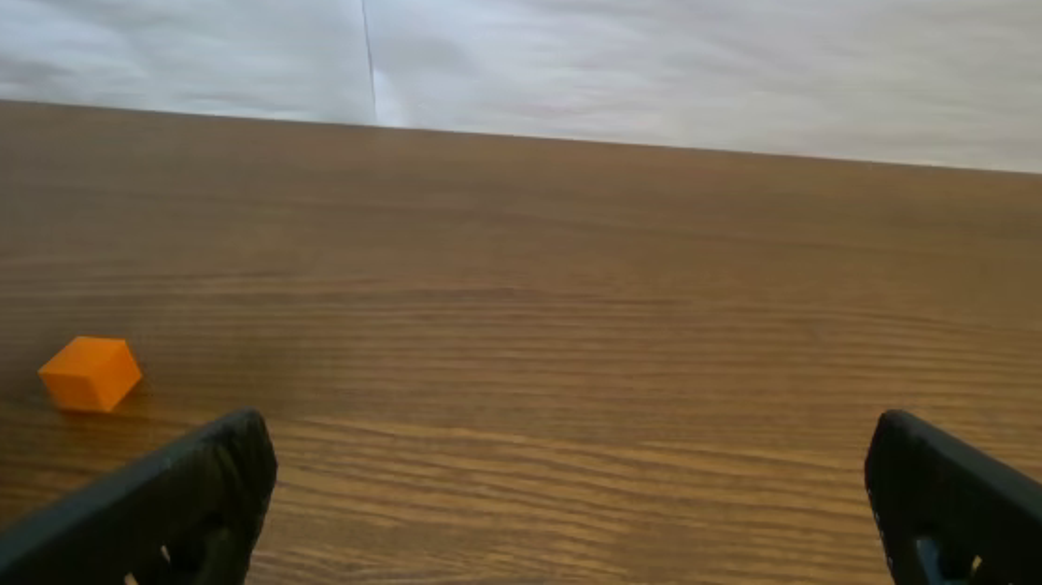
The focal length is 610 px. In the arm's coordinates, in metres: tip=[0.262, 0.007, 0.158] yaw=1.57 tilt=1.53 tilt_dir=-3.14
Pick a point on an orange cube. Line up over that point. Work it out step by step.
Orange cube: at (90, 376)
Spot straight below the gripper: below the picture
Offset right in the picture ≈ -0.234 m
Offset up in the picture ≈ 0.150 m
Picture right, in the arm's axes = (cos(yaw), sin(yaw)) = (cos(1.57), sin(1.57)) = (0.001, 1.000)
Picture up, in the arm's axes = (-sin(yaw), cos(yaw)) = (-1.000, 0.001)
Move = offset right × picture right + offset up × picture up = -0.234 × (0.001, 1.000) + 0.150 × (-1.000, 0.001) = (-0.150, -0.234) m
Goal = tip + move = (0.262, 0.007) + (-0.150, -0.234) = (0.112, -0.227) m
Distance to move = √((-0.150)² + (-0.234)²) = 0.278 m
Lined up before the move (within 0.02 m)? 0.278 ≥ 0.02, so no
